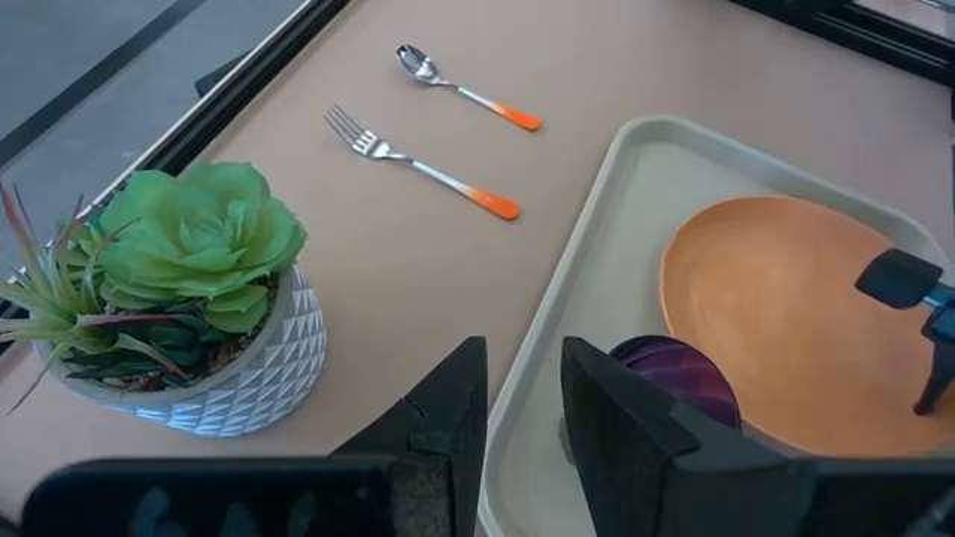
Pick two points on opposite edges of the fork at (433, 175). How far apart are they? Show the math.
Physical size ~ 21.6 cm
Endpoints: (324, 116), (511, 218)
Size in the image = sqrt((511 - 324)**2 + (218 - 116)**2) = 213 px
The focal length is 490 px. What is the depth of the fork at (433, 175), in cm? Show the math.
Distance = focal length * physical size / size in the image = 490 * 21.6 / 213 = 49.7 cm
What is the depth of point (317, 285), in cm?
41.1
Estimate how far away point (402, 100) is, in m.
0.505
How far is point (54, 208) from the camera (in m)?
1.404
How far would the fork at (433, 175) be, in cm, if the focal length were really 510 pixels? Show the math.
Distance = focal length * physical size / size in the image = 510 * 21.6 / 213 = 51.7 cm
